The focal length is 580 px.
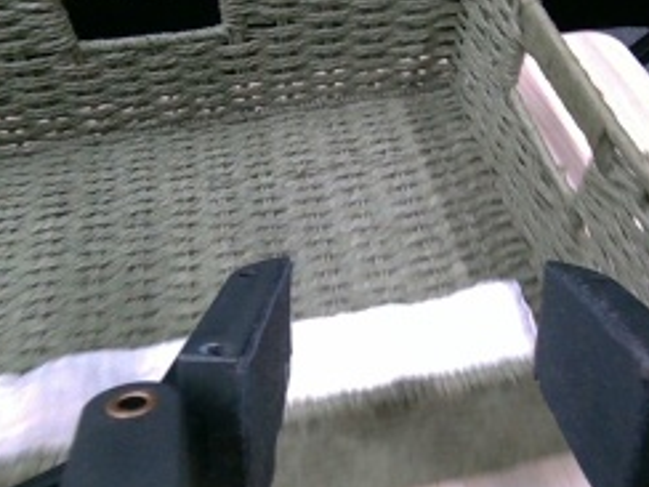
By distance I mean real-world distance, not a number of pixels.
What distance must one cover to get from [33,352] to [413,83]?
28.4cm

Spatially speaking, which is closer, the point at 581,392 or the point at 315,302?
the point at 581,392

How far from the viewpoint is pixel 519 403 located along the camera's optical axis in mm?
175

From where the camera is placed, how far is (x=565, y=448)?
24.6 cm

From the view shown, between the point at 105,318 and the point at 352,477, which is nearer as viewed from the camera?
the point at 352,477

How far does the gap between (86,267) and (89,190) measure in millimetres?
57

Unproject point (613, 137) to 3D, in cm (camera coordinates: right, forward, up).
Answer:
(10.9, 21.3, 4.0)

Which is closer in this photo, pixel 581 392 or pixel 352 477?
pixel 581 392

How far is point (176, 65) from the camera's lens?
13.97 inches

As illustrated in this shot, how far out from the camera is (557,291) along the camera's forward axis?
9.4 cm

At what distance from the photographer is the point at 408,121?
15.20 inches

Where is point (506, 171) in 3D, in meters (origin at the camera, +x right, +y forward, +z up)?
(0.104, 0.324, 0.041)

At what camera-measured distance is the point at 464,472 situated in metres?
0.240

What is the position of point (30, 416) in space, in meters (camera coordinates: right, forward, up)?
(-0.117, 0.234, -0.069)

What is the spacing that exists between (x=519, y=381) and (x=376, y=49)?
0.265 meters

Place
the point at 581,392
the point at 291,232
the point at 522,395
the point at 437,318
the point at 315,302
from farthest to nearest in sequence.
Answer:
the point at 291,232
the point at 315,302
the point at 437,318
the point at 522,395
the point at 581,392

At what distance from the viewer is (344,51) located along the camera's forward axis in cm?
36.7

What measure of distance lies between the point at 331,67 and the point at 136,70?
11.8cm

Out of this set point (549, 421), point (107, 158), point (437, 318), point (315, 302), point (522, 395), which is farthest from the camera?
point (107, 158)

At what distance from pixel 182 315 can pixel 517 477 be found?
18.1 cm

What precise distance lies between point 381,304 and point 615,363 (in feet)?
0.744

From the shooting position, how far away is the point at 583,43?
435 millimetres

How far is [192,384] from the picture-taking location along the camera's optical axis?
7.1 centimetres
